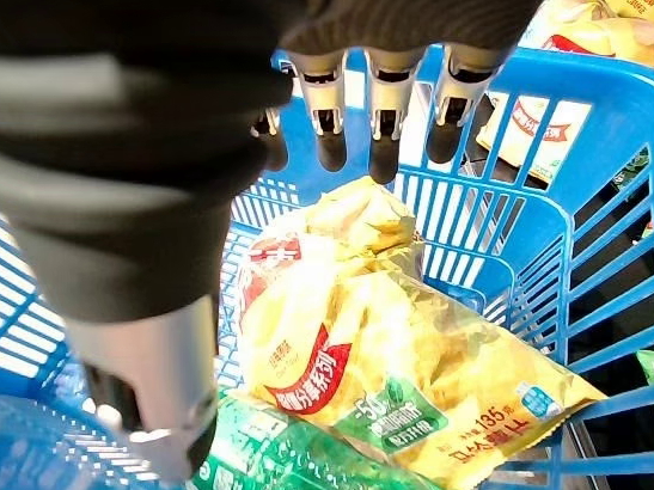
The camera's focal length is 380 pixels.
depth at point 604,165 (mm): 209
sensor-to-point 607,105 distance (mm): 198
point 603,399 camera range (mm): 163
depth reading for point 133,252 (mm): 62
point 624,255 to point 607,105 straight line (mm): 82
